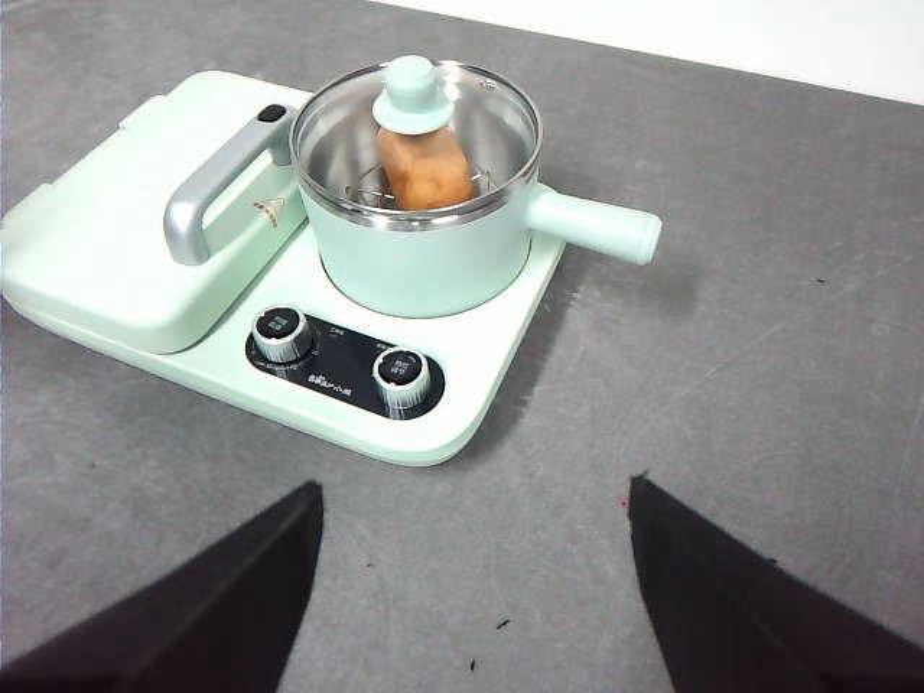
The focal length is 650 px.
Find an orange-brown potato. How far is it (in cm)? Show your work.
Position in the image: (428, 172)
Opposite edges: (385, 173), (465, 156)
Size in pixels = √((465 - 385)² + (173 - 156)²) = 82 px
True size ≈ 5.3 cm
Distance = focal length · true size / size in pixels = 650 · 5.3 / 82 = 42.0 cm
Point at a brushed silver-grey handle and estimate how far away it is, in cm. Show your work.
Position in the image: (264, 133)
Opposite edges: (170, 249), (291, 108)
Size in pixels = √((291 - 170)² + (249 - 108)²) = 186 px
True size ≈ 12.8 cm
Distance = focal length · true size / size in pixels = 650 · 12.8 / 186 = 44.7 cm
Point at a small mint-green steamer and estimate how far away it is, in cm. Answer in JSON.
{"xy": [428, 263], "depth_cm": 38.8}
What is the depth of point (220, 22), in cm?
77.3
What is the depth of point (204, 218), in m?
0.417
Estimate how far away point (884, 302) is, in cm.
50.5
